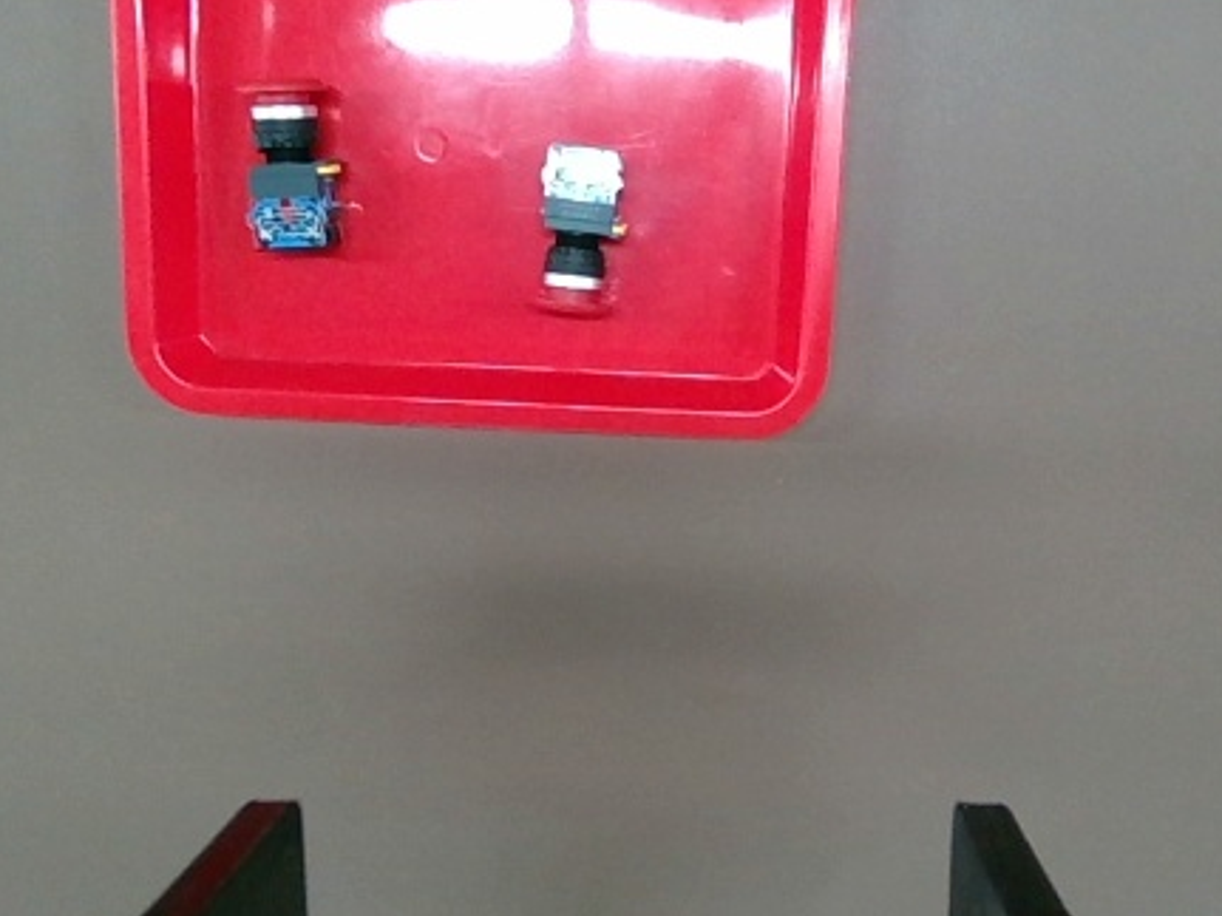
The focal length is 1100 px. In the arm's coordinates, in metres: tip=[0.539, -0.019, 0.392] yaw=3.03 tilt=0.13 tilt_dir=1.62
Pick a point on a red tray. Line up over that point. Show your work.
Red tray: pixel (486, 1)
Going straight down, the gripper lands at: (663, 365)
Gap right in the image ≈ -0.080 m
Gap up in the image ≈ 0.176 m
Image right, in the arm's axes = (cos(yaw), sin(yaw)) = (cos(3.03), sin(3.03)) = (-0.994, 0.111)
Image up, in the arm's axes = (-sin(yaw), cos(yaw)) = (-0.111, -0.994)
Move = gap right × image right + gap up × image up = -0.080 × (-0.994, 0.111) + 0.176 × (-0.111, -0.994) = (0.060, -0.184) m
Target = tip + move = (0.539, -0.019) + (0.060, -0.184) = (0.599, -0.203) m
Distance to move = √(0.060² + (-0.184)²) = 0.194 m
Lined up before the move (within 0.02 m)? 0.194 ≥ 0.02, so no
